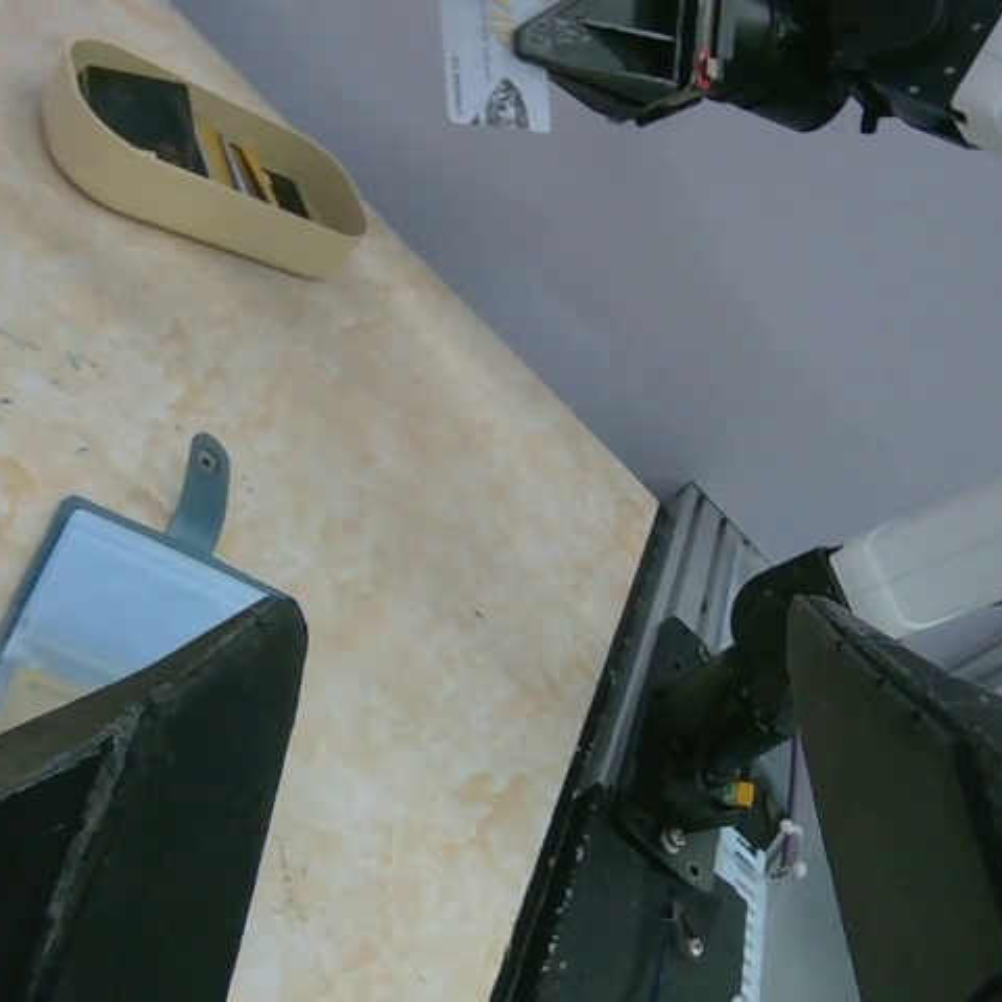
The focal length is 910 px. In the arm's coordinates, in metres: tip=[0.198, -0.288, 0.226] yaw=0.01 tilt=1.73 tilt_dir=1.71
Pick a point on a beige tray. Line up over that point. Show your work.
Beige tray: pixel (147, 188)
Going straight down, the gripper lands: below the picture
Offset right in the picture ≈ -0.129 m
Offset up in the picture ≈ 0.369 m
Picture right, in the arm's axes = (cos(yaw), sin(yaw)) = (cos(0.01), sin(0.01)) = (1.000, 0.010)
Picture up, in the arm's axes = (-sin(yaw), cos(yaw)) = (-0.010, 1.000)
Move = offset right × picture right + offset up × picture up = -0.129 × (1.000, 0.010) + 0.369 × (-0.010, 1.000) = (-0.133, 0.368) m
Target = tip + move = (0.198, -0.288) + (-0.133, 0.368) = (0.065, 0.080) m
Length of the move = √((-0.133)² + 0.368²) = 0.391 m
Lined up to begin with (within 0.02 m)? 0.391 ≥ 0.02, so no
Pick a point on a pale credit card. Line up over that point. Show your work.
Pale credit card: pixel (497, 88)
Going straight down, the gripper lands: below the picture
Offset right in the picture ≈ -0.019 m
Offset up in the picture ≈ 0.325 m
Picture right, in the arm's axes = (cos(yaw), sin(yaw)) = (cos(0.01), sin(0.01)) = (1.000, 0.010)
Picture up, in the arm's axes = (-sin(yaw), cos(yaw)) = (-0.010, 1.000)
Move = offset right × picture right + offset up × picture up = -0.019 × (1.000, 0.010) + 0.325 × (-0.010, 1.000) = (-0.022, 0.325) m
Target = tip + move = (0.198, -0.288) + (-0.022, 0.325) = (0.176, 0.037) m
Length of the move = √((-0.022)² + 0.325²) = 0.326 m
Lined up to begin with (within 0.02 m)? 0.326 ≥ 0.02, so no
